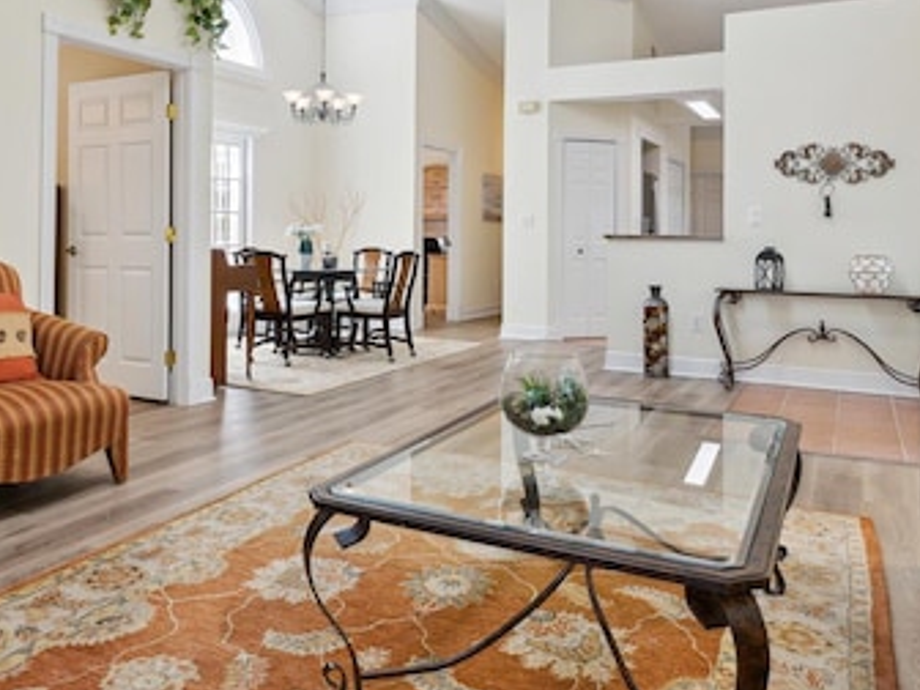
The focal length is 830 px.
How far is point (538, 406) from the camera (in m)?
2.04
